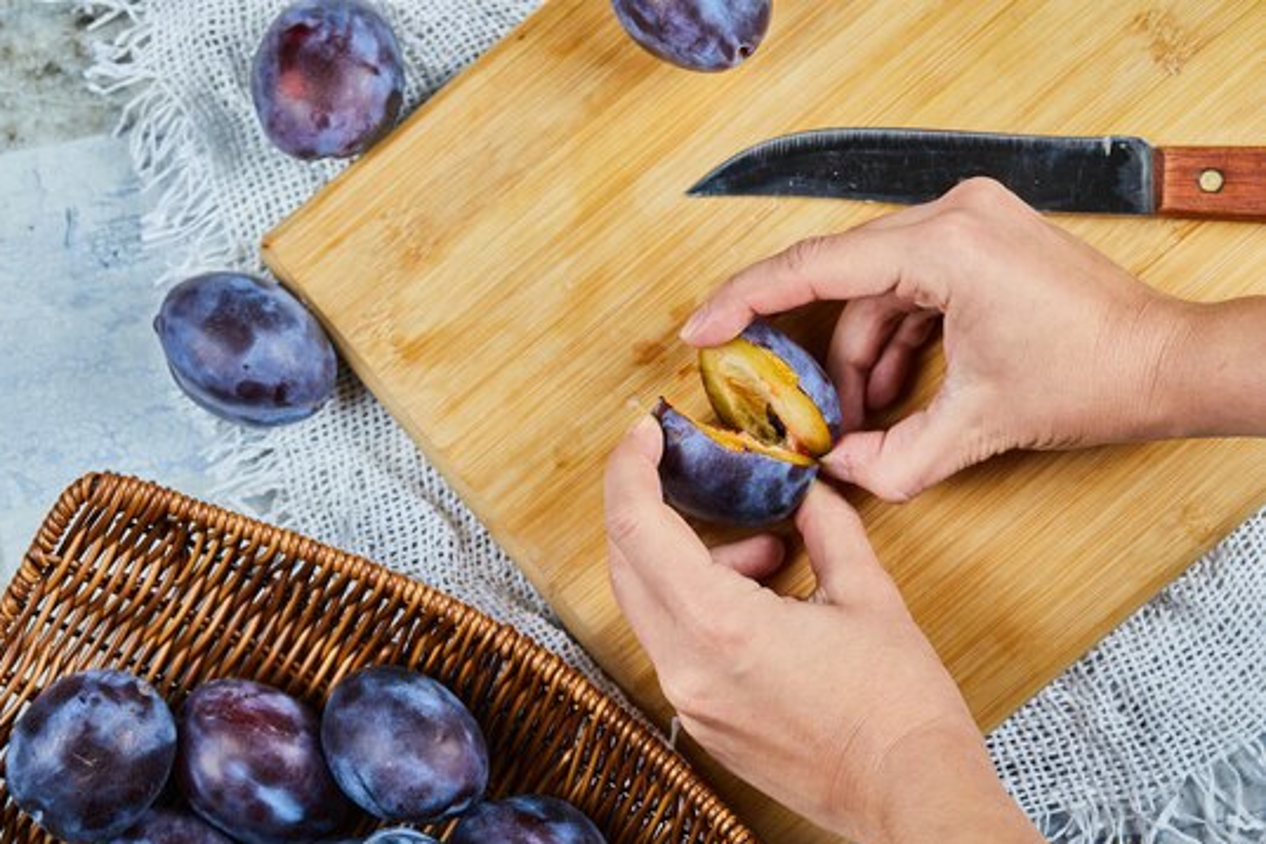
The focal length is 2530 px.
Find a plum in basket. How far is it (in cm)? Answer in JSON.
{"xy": [90, 755], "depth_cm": 66.6}
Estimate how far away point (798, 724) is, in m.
0.655
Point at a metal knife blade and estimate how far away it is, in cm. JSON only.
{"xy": [944, 168], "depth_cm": 73.4}
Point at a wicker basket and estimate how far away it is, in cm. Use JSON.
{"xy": [298, 644], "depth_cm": 70.8}
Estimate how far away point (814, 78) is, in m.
0.747
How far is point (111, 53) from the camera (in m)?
0.819
